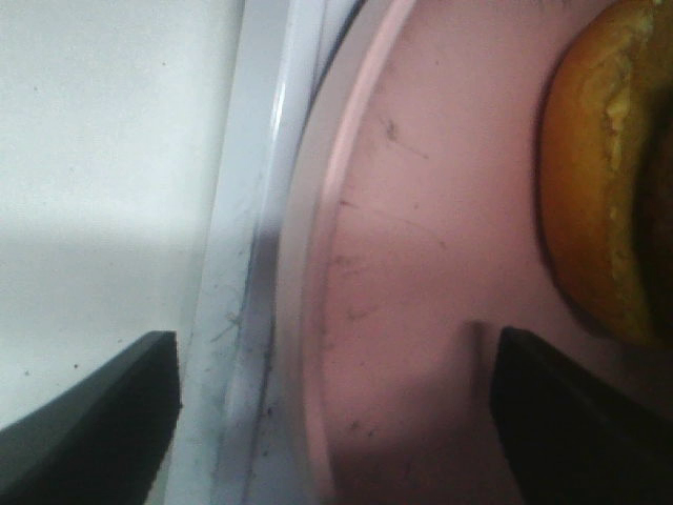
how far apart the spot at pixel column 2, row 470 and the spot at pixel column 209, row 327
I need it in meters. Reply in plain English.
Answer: ~0.063m
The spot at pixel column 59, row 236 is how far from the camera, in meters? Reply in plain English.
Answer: Its depth is about 0.139m.
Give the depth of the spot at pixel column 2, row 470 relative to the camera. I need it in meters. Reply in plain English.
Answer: Approximately 0.066m.
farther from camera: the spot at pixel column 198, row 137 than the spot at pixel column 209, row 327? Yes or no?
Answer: Yes
